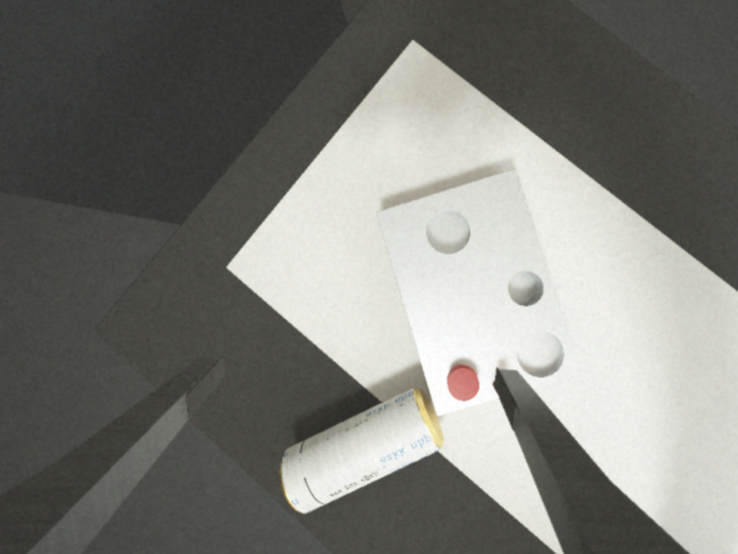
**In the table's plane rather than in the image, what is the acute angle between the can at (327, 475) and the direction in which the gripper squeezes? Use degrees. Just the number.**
29

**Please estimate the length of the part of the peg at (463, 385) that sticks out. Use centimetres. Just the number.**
1.3

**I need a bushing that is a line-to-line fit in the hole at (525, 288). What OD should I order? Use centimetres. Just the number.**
3.0

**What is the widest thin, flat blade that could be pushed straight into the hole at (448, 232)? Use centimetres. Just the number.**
3.8

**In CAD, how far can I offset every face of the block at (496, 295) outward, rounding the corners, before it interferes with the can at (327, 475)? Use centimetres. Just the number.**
0.4

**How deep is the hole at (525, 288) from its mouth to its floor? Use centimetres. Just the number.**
2.6

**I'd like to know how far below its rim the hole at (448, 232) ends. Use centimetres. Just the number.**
1.9

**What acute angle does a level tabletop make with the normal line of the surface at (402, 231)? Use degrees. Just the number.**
90

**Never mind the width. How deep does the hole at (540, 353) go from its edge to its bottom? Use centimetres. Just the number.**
1.2

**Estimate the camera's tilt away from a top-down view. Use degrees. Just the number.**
8

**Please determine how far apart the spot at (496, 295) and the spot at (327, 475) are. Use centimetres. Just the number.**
20.0

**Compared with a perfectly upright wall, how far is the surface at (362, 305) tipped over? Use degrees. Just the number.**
90

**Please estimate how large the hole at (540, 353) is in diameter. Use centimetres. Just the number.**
3.9

